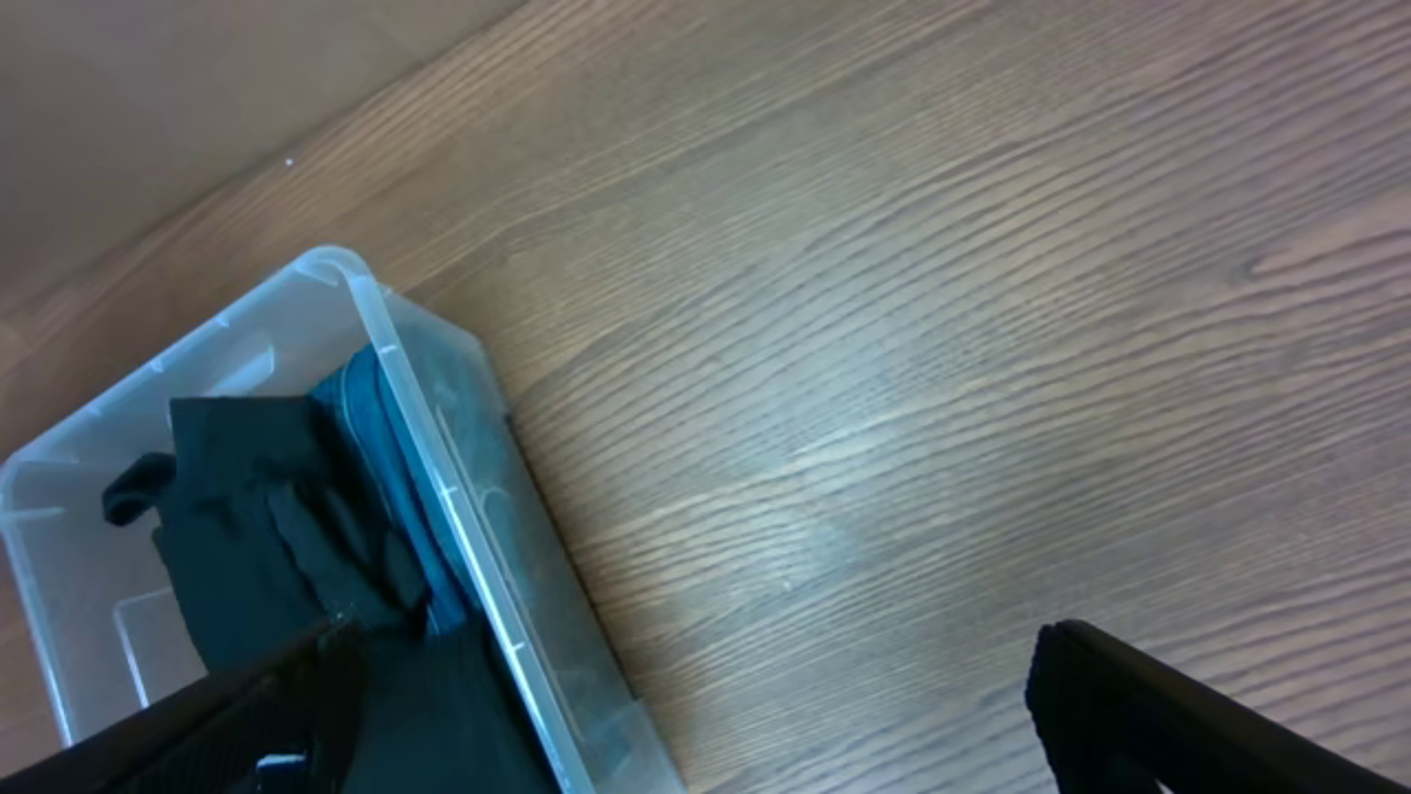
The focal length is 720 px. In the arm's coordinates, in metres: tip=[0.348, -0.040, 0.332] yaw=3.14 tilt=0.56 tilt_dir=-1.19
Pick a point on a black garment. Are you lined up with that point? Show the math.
Black garment: at (287, 554)
Spot straight below the gripper: (836, 502)
Gap right in the image ≈ -0.295 m
Gap up in the image ≈ -0.028 m
Image right, in the arm's axes = (cos(yaw), sin(yaw)) = (cos(3.14), sin(3.14)) = (-1.000, 0.002)
Image up, in the arm's axes = (-sin(yaw), cos(yaw)) = (-0.002, -1.000)
Move = gap right × image right + gap up × image up = -0.295 × (-1.000, 0.002) + (-0.028) × (-0.002, -1.000) = (0.295, 0.027) m
Target = tip + move = (0.348, -0.040) + (0.295, 0.027) = (0.643, -0.013) m
Length of the move = √(0.295² + 0.027²) = 0.296 m
Lined up (within 0.02 m)? 0.296 ≥ 0.02, so no
